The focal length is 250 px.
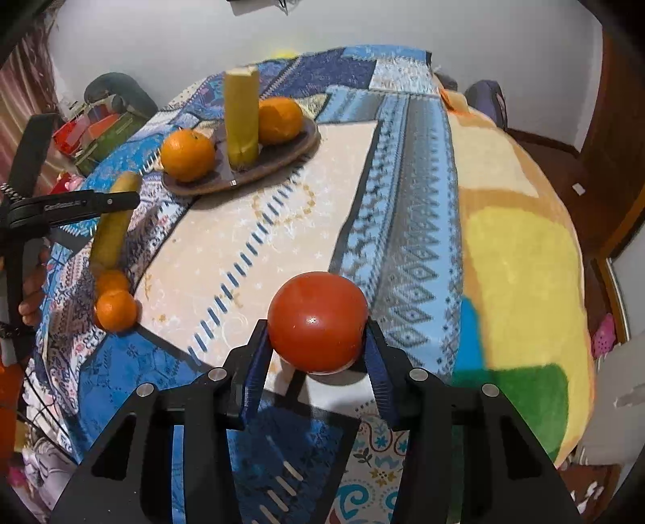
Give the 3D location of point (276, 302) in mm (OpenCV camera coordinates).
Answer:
(-17, 16, 112)

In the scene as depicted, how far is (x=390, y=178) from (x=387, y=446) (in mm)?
200

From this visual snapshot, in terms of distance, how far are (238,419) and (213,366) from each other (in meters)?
0.084

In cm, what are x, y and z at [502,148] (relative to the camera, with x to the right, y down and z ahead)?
(21.5, -13.6, 20.2)

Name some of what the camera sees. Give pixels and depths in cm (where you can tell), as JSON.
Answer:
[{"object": "red tomato", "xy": [317, 321], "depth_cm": 10.0}, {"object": "brown plate", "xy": [282, 154]}]

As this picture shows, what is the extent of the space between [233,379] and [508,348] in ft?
0.486

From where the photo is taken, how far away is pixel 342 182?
0.209 meters

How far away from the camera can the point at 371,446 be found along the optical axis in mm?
104

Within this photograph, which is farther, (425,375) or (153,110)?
(153,110)

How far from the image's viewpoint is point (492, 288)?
13.3 cm

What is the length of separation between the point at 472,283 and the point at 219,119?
455mm

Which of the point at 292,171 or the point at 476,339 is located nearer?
the point at 476,339

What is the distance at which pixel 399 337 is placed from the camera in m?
0.131

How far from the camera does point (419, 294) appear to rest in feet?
0.466

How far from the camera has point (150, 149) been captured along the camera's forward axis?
34.9 cm

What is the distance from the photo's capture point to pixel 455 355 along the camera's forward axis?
0.117 meters

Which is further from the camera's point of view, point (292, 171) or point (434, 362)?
point (292, 171)

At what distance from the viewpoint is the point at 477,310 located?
0.420ft
